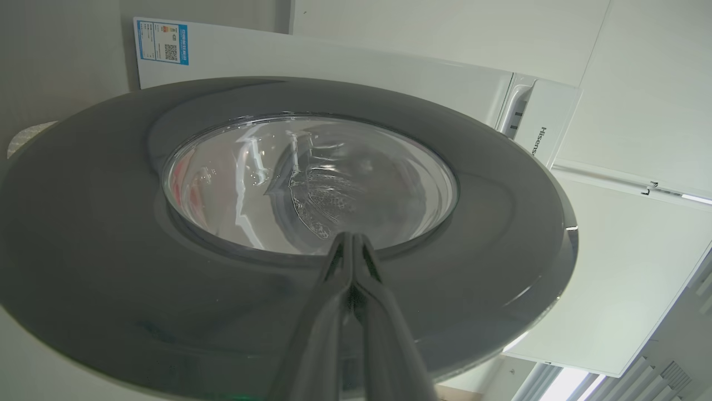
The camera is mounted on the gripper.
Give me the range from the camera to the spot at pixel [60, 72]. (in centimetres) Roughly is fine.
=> Roughly 37 centimetres.
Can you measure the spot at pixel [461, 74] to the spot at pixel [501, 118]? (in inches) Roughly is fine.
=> I get 3 inches.
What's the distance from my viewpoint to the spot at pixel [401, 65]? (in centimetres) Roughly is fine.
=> Roughly 38 centimetres.
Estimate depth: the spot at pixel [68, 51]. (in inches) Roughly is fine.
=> Roughly 15 inches from the viewpoint.
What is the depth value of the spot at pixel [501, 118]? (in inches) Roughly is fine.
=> Depth: 15 inches.
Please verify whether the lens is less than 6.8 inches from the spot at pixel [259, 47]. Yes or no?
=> no
